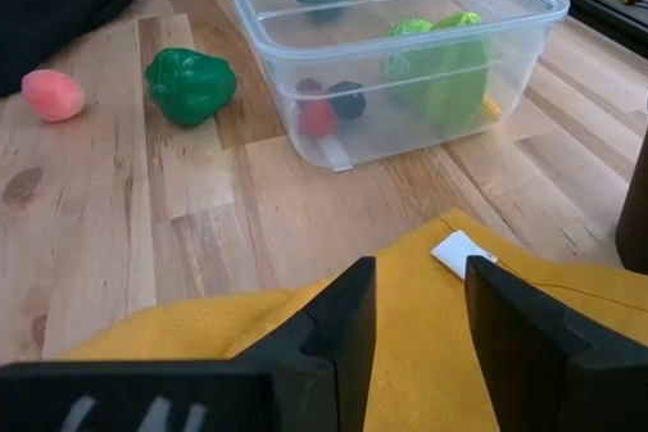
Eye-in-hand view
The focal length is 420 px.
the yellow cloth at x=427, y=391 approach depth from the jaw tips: 3 centimetres
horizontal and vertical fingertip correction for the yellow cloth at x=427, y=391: Right by 1 centimetre; down by 7 centimetres
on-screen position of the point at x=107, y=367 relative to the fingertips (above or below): Below
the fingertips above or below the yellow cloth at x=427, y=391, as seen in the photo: Above
